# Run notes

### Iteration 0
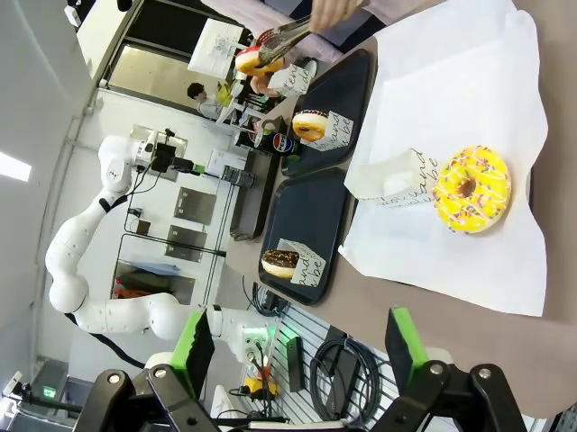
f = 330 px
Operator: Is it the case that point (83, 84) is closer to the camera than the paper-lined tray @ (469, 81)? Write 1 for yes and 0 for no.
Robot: 0
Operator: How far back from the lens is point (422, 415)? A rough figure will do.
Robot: 68 millimeters
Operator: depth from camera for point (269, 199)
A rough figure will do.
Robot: 925 millimeters
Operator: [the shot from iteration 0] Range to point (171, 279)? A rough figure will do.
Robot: 4236 millimeters

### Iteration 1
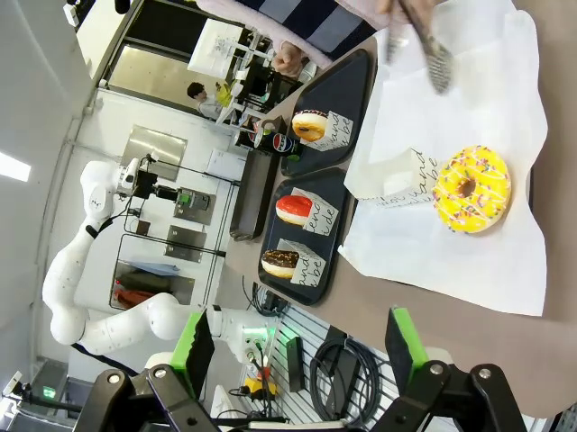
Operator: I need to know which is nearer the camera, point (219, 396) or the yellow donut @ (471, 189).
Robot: the yellow donut @ (471, 189)
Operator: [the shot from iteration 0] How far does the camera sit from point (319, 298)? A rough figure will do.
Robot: 566 millimeters
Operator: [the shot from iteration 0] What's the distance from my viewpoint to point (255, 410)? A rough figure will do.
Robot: 956 millimeters
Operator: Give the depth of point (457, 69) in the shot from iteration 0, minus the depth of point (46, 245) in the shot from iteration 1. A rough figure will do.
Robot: -3180 millimeters
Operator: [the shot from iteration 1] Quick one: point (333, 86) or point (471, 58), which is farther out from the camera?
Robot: point (333, 86)
